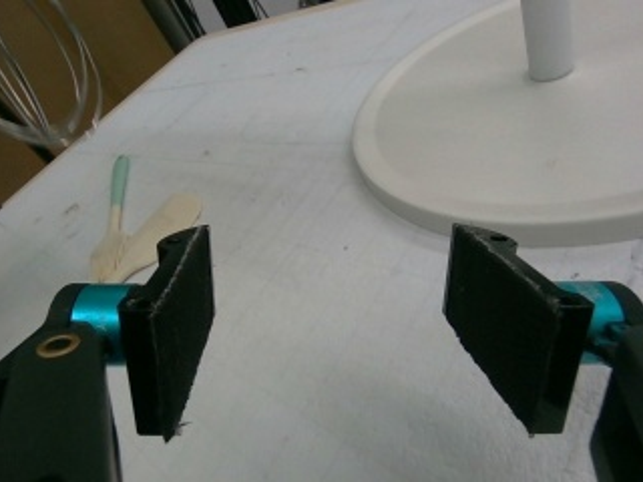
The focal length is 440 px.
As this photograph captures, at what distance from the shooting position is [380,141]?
0.240 meters

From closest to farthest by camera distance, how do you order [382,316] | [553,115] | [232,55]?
[382,316]
[553,115]
[232,55]

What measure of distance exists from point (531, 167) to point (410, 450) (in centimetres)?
11.9

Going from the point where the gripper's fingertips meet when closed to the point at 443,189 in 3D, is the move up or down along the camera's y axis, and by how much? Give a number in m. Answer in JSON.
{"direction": "up", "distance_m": 0.028}

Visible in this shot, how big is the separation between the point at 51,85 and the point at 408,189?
1.938m

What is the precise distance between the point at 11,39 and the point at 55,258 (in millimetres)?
1720

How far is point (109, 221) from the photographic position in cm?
33.7

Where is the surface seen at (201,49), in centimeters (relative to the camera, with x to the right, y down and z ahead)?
(-17.1, -27.3, 60.7)

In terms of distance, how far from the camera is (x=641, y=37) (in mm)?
211

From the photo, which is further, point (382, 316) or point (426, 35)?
point (426, 35)

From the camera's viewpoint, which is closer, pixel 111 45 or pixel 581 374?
pixel 581 374

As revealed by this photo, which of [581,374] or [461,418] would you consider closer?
[581,374]

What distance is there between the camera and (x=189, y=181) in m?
0.332

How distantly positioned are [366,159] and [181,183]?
0.552 feet

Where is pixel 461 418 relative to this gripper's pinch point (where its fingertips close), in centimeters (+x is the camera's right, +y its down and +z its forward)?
(4.4, 4.9, 2.7)

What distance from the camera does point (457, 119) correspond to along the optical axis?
0.740 feet

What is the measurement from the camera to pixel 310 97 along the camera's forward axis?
1.134 feet

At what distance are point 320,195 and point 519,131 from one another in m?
0.103

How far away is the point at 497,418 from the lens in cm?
13.5

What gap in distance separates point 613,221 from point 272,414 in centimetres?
13.8

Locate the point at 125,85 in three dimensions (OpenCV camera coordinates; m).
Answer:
(-0.866, -0.690, 1.856)

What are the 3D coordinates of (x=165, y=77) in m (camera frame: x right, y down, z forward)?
(-0.215, -0.226, 0.584)

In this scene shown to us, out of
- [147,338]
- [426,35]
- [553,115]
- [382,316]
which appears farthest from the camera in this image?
[426,35]

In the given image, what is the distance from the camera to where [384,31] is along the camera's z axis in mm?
374

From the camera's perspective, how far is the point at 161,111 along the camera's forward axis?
49.1 centimetres

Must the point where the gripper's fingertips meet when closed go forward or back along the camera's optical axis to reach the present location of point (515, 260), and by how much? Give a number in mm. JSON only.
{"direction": "back", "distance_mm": 29}

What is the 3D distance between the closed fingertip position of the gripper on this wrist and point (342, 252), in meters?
0.098
